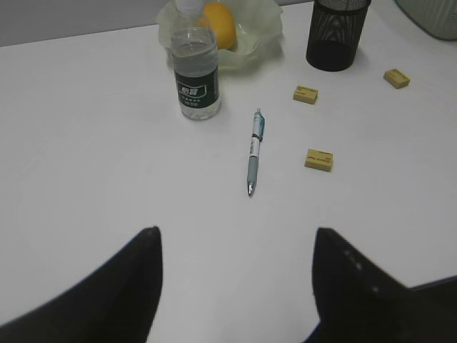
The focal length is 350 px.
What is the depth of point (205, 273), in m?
0.361
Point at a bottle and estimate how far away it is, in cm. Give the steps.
Position in the image: (194, 48)
Edge pixels: (172, 60), (217, 58)
Size in the image = sqrt((217 - 172)^2 + (60 - 58)^2) = 45 px
True size ≈ 5.5 cm
Depth = focal length * true size / size in the image = 350 * 5.5 / 45 = 42.8 cm
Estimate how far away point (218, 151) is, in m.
0.466
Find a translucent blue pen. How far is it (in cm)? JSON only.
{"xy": [259, 121], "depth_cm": 48.8}
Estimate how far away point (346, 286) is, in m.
0.089
